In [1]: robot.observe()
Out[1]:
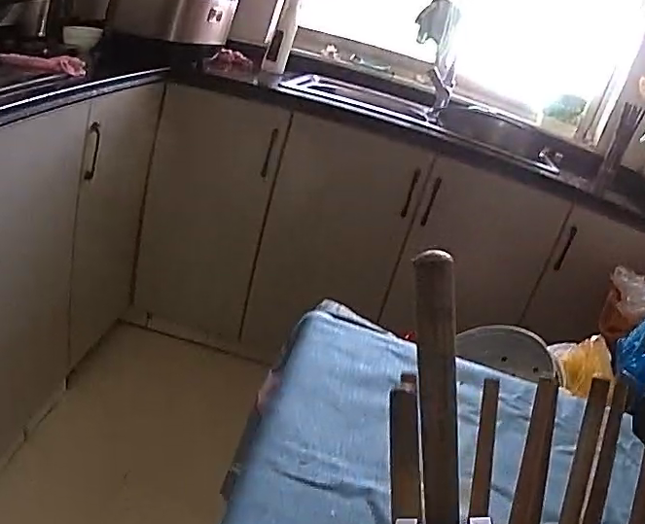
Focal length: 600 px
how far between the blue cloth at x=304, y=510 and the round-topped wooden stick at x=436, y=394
roughly 0.28 meters
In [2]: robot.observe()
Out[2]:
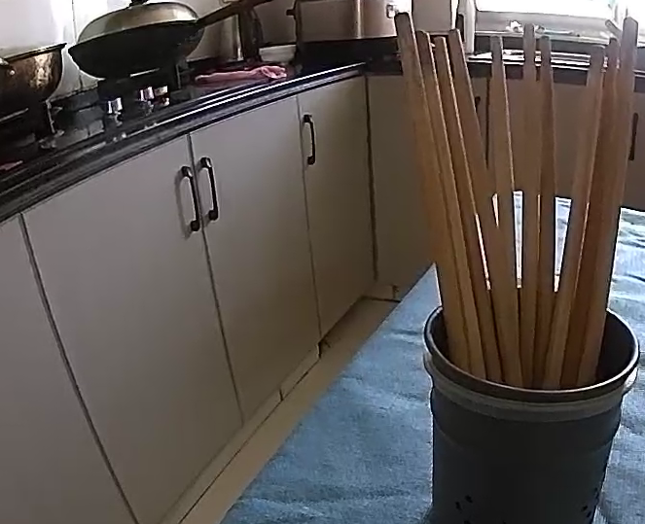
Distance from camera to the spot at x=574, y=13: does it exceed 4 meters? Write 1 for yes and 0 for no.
0
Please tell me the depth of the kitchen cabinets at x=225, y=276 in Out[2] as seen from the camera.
1.24 meters, roughly.
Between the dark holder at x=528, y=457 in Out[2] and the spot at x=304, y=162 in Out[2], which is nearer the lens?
The dark holder at x=528, y=457 in Out[2] sits closer.
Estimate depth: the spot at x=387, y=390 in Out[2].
Somewhere near 0.34 meters.
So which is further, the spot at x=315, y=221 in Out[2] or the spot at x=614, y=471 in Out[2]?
The spot at x=315, y=221 in Out[2].
